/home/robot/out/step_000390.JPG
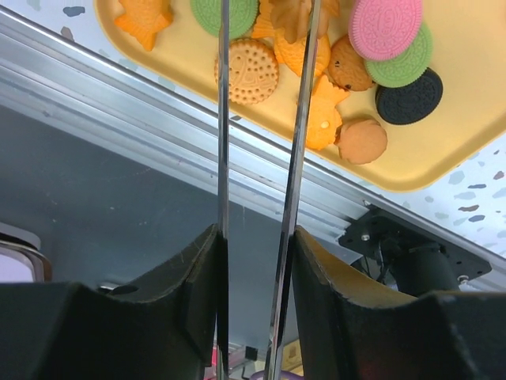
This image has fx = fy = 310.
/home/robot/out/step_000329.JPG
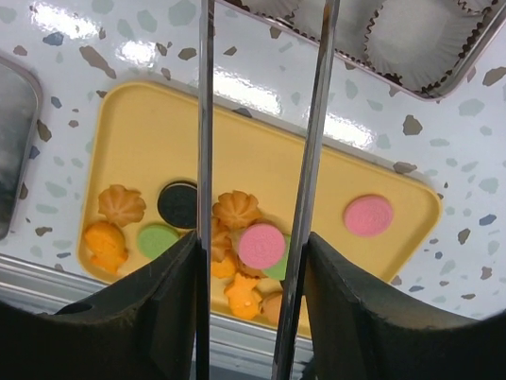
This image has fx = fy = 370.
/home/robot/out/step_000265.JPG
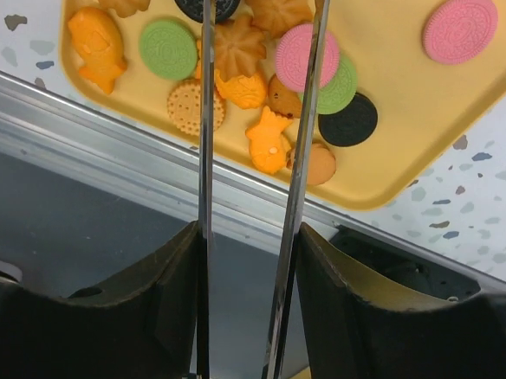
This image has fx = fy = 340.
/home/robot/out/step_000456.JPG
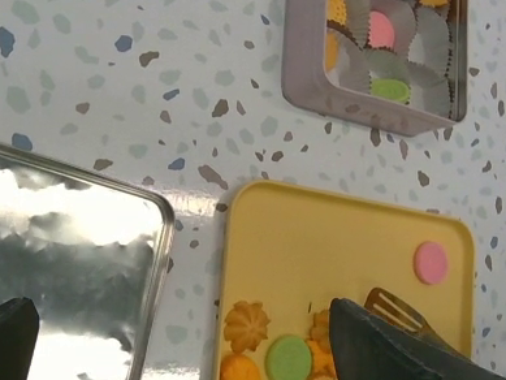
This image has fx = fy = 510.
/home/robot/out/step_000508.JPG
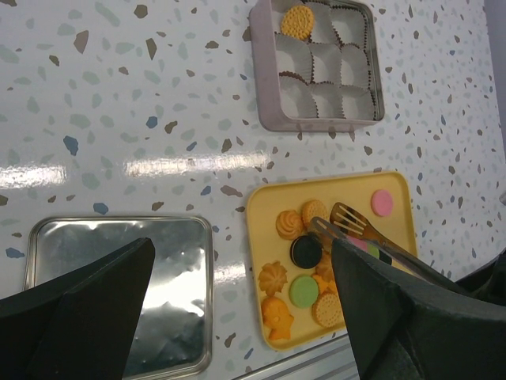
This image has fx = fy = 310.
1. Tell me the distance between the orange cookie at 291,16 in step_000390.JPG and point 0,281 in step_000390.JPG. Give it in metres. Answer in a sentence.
The distance from the orange cookie at 291,16 in step_000390.JPG to point 0,281 in step_000390.JPG is 0.493 m.
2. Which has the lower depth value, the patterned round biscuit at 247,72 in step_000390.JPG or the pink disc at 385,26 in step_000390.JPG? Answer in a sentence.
For the patterned round biscuit at 247,72 in step_000390.JPG versus the pink disc at 385,26 in step_000390.JPG, closer to the camera is the pink disc.
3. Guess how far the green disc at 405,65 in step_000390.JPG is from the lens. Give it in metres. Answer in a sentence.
The camera's distance to the green disc at 405,65 in step_000390.JPG comes out to 0.204 m.
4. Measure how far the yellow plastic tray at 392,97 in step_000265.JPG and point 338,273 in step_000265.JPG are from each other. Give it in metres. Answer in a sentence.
Point 338,273 in step_000265.JPG lies at a distance from the yellow plastic tray at 392,97 in step_000265.JPG of about 0.217 m.
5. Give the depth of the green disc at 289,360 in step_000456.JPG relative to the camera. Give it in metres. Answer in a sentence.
The distance from the camera to the green disc at 289,360 in step_000456.JPG is 0.432 m.
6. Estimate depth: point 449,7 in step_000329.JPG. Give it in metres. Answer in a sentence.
The camera's distance to point 449,7 in step_000329.JPG comes out to 0.234 m.
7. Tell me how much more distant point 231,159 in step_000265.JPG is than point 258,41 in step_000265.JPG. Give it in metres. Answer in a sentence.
The front-to-back separation from point 258,41 in step_000265.JPG back to point 231,159 in step_000265.JPG is 0.073 m.
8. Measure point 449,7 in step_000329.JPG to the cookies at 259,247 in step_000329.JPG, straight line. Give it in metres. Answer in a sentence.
Measured in 3D, the distance from point 449,7 in step_000329.JPG to the cookies at 259,247 in step_000329.JPG is 0.232 m.
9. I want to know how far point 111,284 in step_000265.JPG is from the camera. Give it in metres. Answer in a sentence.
The camera's distance to point 111,284 in step_000265.JPG comes out to 0.080 m.
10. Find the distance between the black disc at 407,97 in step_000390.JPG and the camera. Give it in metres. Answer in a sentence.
From where the picture was taken, the black disc at 407,97 in step_000390.JPG is about 0.227 m away.
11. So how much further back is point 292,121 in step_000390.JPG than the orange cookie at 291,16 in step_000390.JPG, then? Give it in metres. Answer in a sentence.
Compared with the orange cookie at 291,16 in step_000390.JPG, point 292,121 in step_000390.JPG is farther from the lens by 0.077 m.
